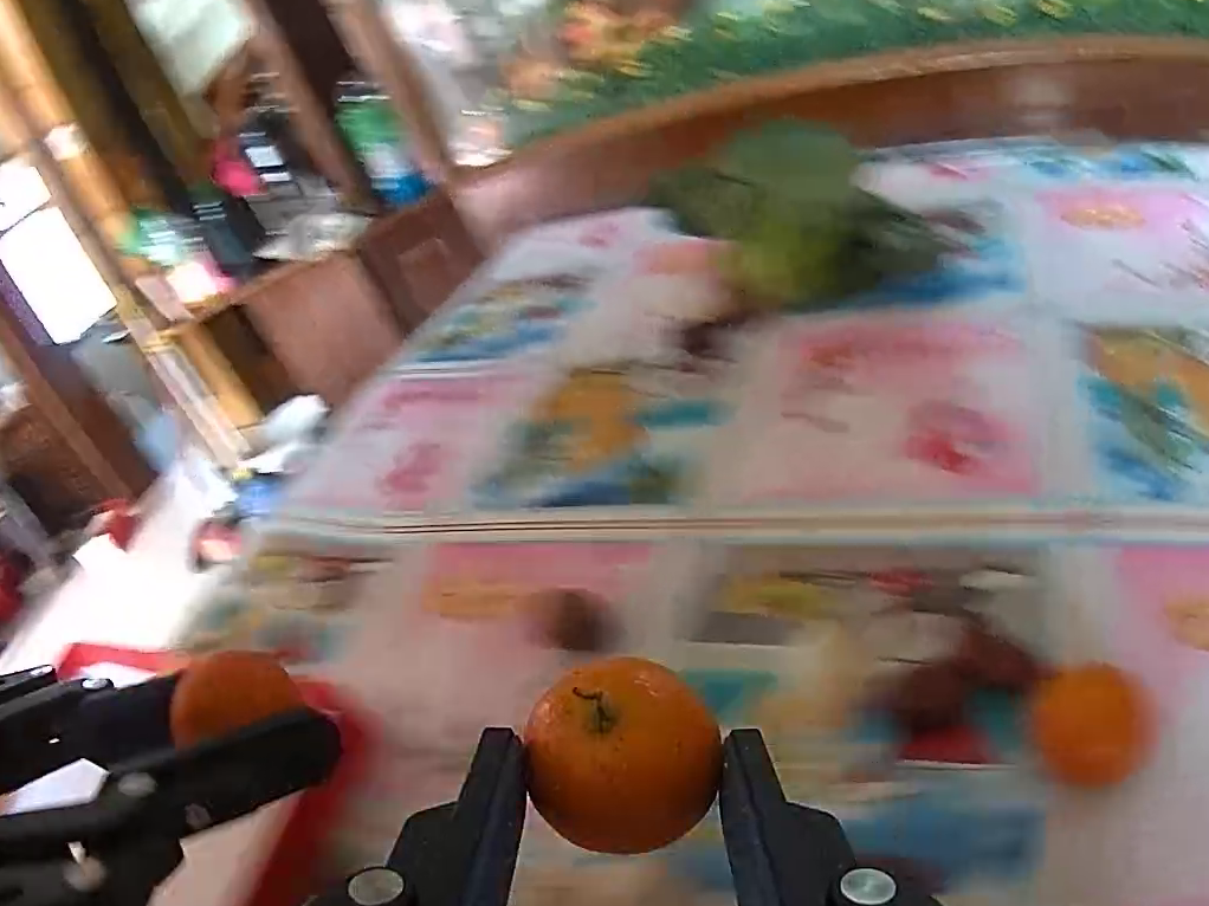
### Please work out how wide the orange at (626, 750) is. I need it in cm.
3

